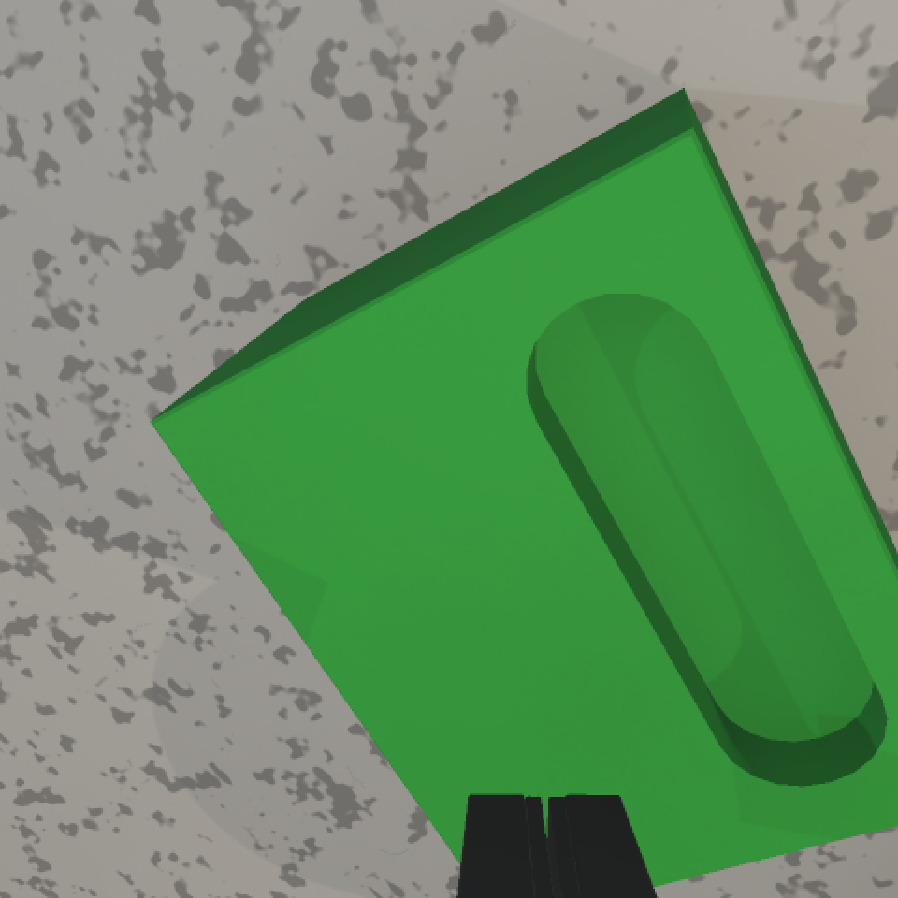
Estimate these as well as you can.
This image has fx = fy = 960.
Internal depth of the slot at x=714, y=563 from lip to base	8 millimeters
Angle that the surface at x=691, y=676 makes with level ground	87°
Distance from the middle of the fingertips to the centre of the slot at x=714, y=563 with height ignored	32 millimeters
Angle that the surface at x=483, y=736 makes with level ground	0°
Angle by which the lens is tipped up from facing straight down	27°
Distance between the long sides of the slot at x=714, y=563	21 millimeters
